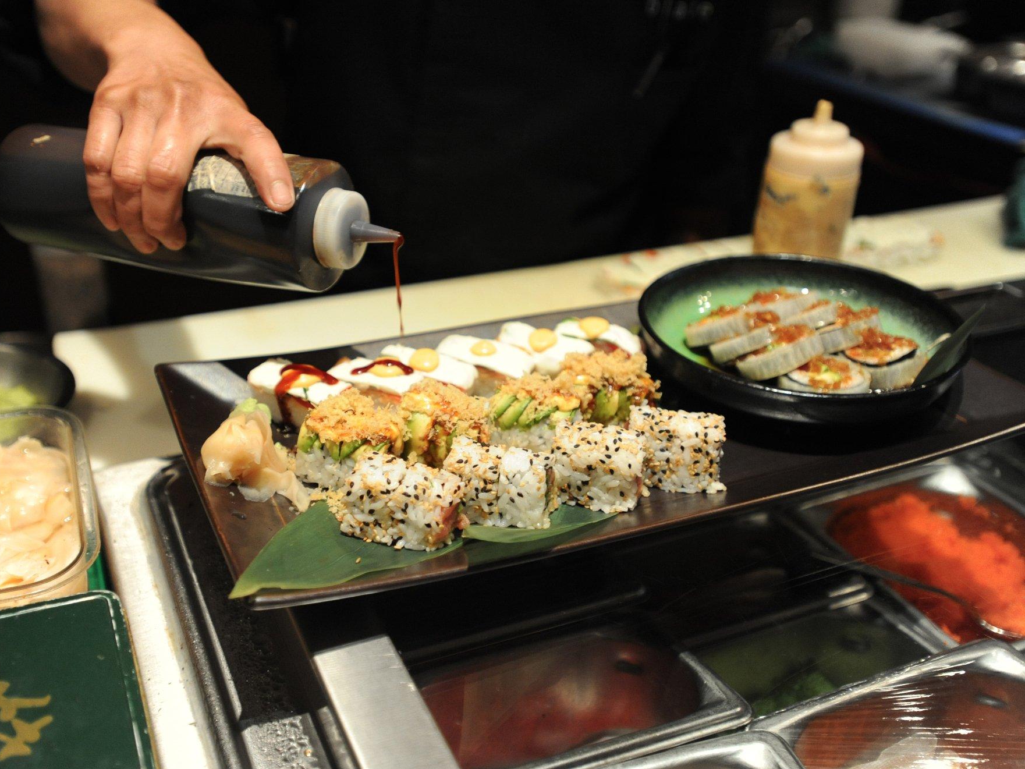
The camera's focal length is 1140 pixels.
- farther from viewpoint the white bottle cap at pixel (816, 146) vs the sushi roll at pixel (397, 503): white bottle cap
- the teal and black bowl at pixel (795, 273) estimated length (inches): 7.8
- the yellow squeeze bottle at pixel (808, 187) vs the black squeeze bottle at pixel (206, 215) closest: black squeeze bottle
